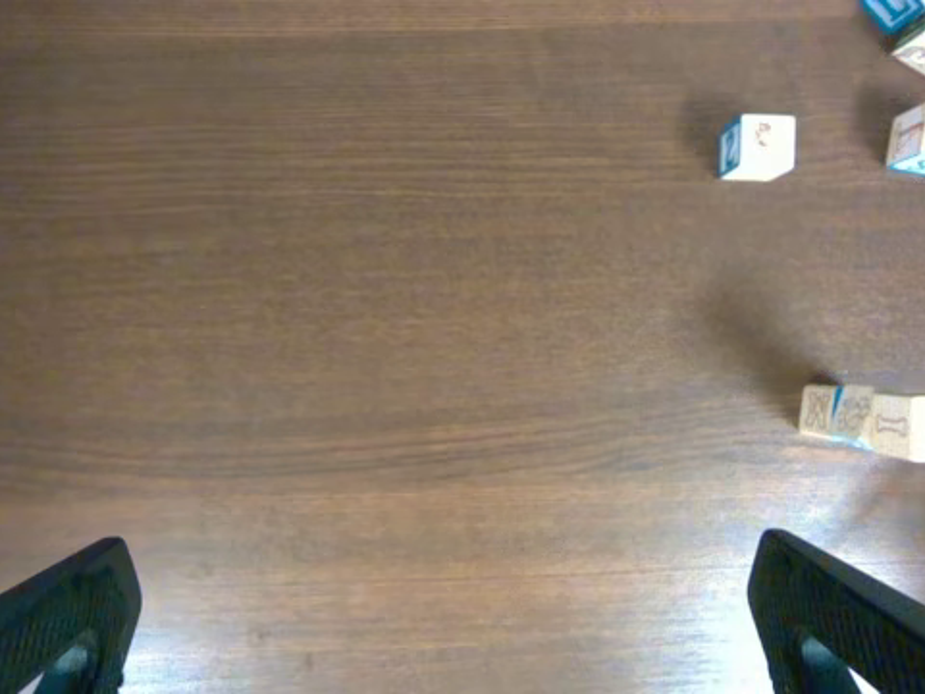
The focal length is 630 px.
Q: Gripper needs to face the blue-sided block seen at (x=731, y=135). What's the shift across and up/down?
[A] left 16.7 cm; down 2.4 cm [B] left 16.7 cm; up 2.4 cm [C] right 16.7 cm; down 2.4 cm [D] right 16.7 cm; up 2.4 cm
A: D
